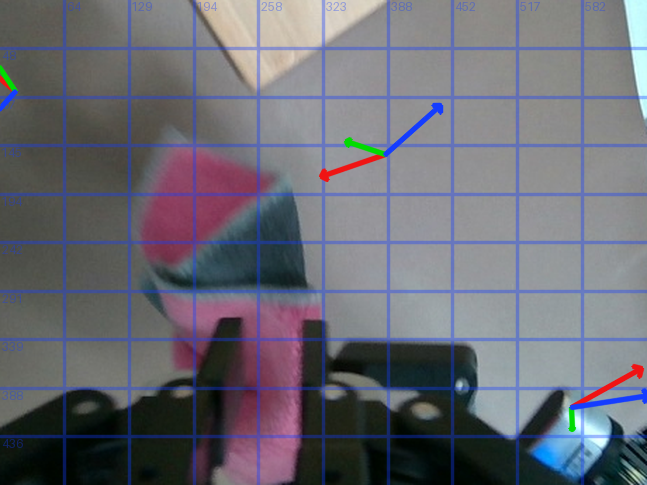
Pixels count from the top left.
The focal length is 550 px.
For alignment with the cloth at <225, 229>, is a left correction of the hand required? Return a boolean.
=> true
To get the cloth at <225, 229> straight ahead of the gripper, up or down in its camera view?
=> up
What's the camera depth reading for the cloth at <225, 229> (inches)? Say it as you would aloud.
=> six inches
